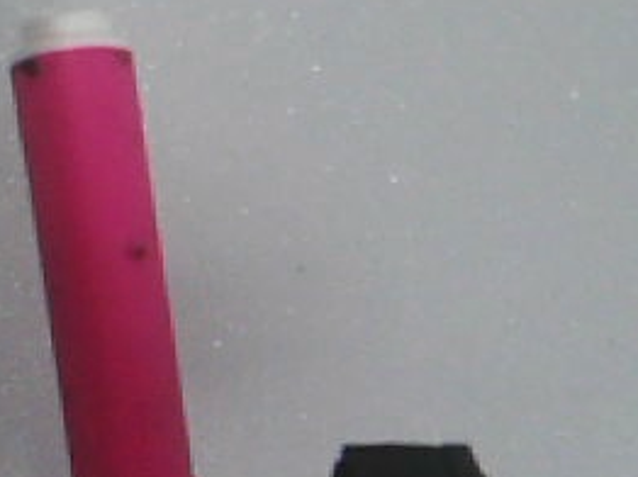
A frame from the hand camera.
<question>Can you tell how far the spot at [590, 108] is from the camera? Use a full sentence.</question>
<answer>Along the camera's viewing axis, the spot at [590, 108] is 0.173 m out.</answer>
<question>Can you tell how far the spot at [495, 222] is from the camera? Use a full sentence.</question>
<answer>Along the camera's viewing axis, the spot at [495, 222] is 0.169 m out.</answer>
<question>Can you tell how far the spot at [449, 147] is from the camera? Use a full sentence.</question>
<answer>Along the camera's viewing axis, the spot at [449, 147] is 0.168 m out.</answer>
